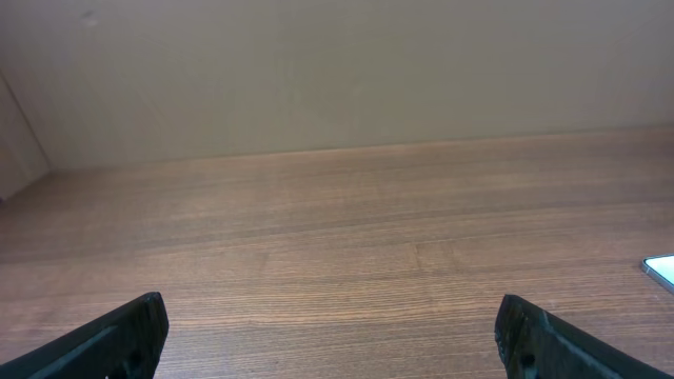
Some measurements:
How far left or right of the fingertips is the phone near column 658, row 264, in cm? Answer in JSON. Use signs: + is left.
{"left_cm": -29.6}

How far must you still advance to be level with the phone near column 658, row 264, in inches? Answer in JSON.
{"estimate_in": 7.1}

